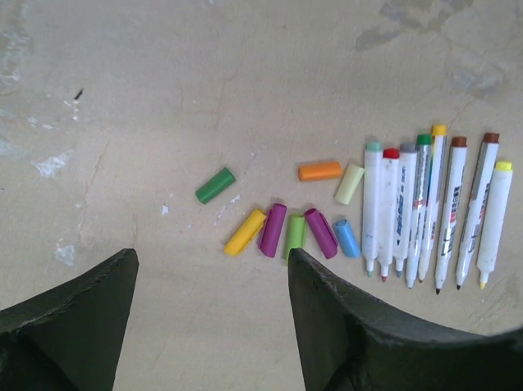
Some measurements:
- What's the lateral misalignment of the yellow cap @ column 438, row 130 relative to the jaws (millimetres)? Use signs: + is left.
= -162
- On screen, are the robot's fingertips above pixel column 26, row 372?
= Yep
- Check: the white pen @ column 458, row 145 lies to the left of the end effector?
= Nope
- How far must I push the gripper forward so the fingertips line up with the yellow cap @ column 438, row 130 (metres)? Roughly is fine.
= 0.13
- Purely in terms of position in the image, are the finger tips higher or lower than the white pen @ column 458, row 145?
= Lower
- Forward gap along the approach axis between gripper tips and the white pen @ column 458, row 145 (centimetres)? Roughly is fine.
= 13
